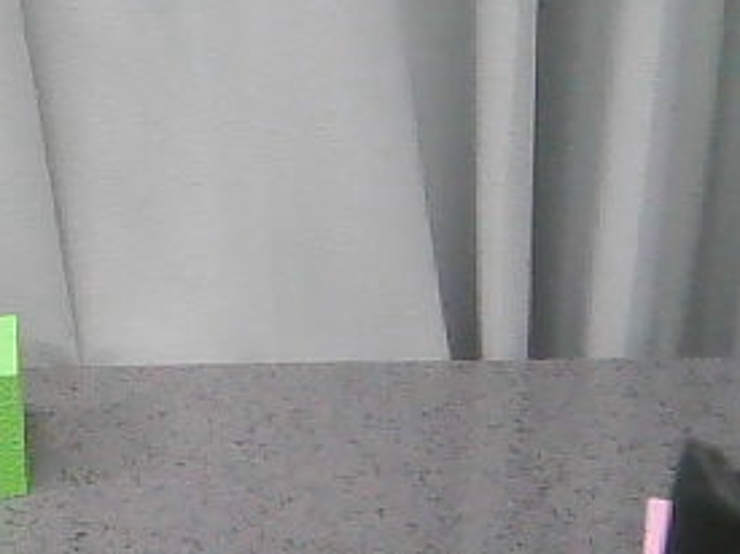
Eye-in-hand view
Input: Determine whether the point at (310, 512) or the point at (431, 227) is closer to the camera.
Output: point at (310, 512)
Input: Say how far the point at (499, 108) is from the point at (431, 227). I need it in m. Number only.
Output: 0.072
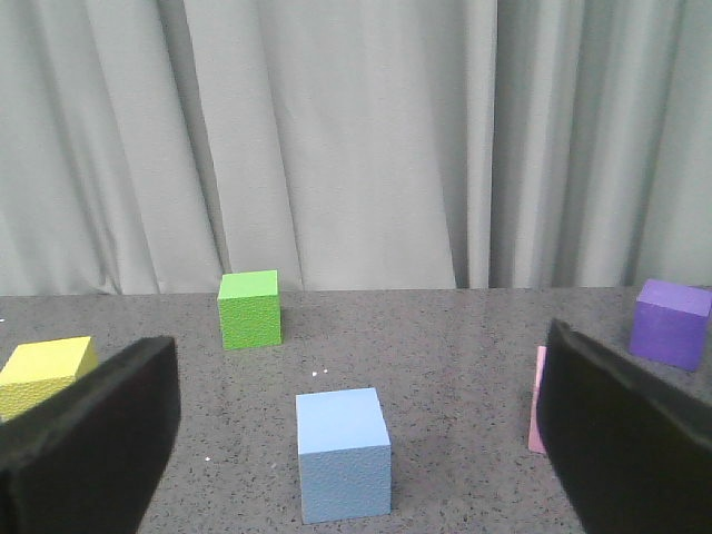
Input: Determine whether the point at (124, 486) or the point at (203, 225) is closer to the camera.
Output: point at (124, 486)
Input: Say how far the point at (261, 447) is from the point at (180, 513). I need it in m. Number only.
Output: 0.078
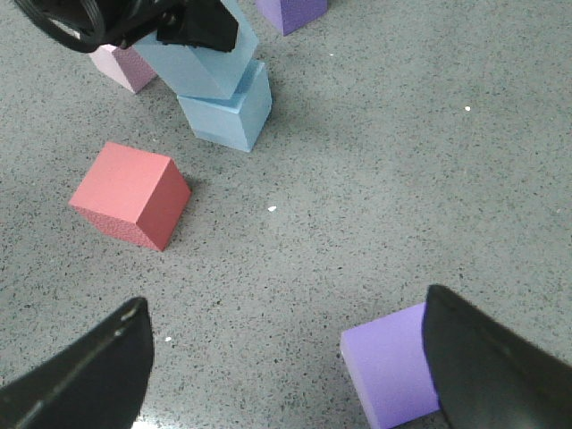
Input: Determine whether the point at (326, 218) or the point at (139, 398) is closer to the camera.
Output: point at (139, 398)
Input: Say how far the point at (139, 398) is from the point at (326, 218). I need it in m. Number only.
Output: 0.293
